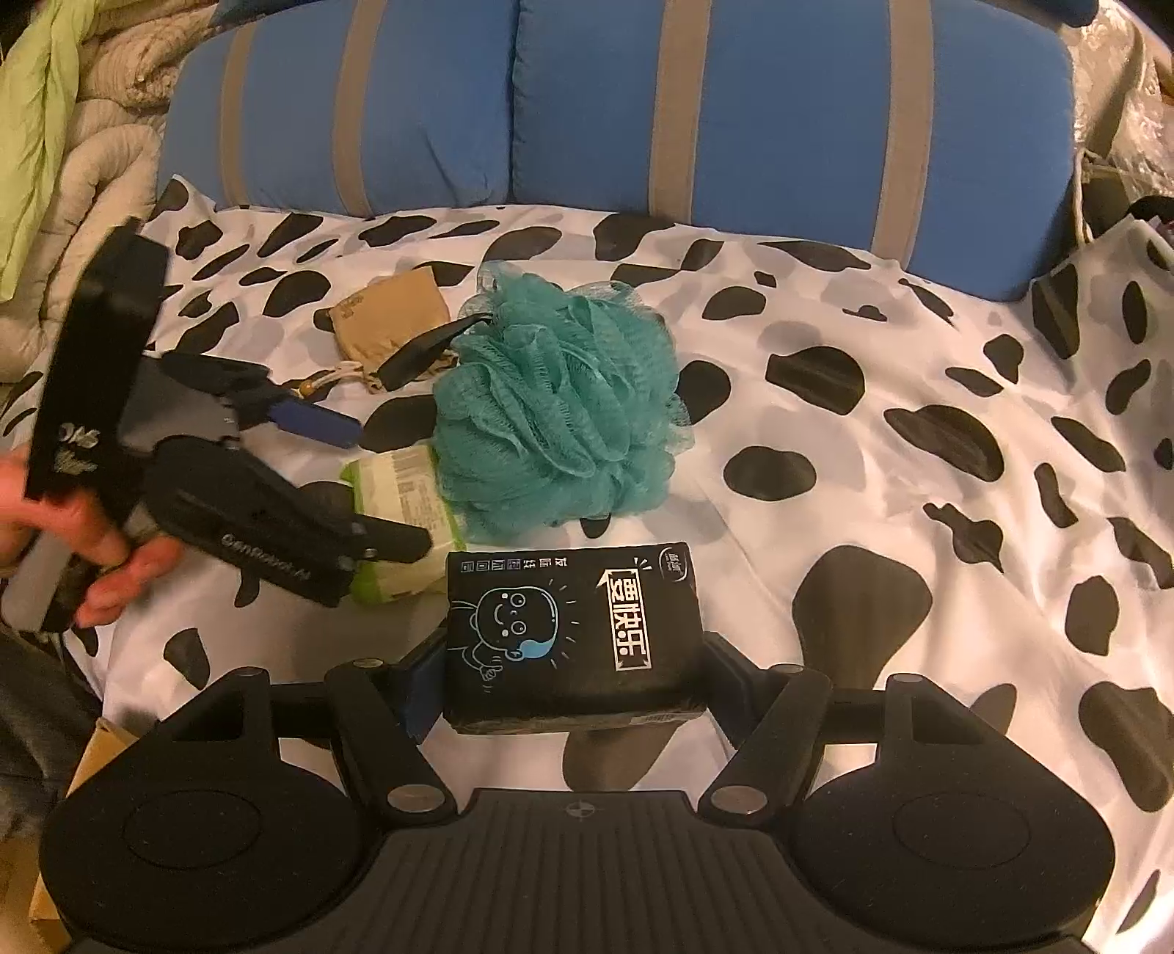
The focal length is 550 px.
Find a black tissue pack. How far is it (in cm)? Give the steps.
Location: (574, 637)
Edges: (446, 644), (702, 633)
Size in the image = √((702 − 446)² + (644 − 633)²) = 256 px
Real size ≈ 6.0 cm
Depth = focal length × real size ÷ size in the image = 550 × 6.0 ÷ 256 = 12.9 cm
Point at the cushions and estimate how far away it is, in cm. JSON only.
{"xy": [771, 111], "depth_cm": 37.8}
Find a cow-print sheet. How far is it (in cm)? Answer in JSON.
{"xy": [918, 456], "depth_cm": 28.7}
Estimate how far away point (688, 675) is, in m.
0.12
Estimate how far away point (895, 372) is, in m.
0.32
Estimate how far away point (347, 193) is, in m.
0.56
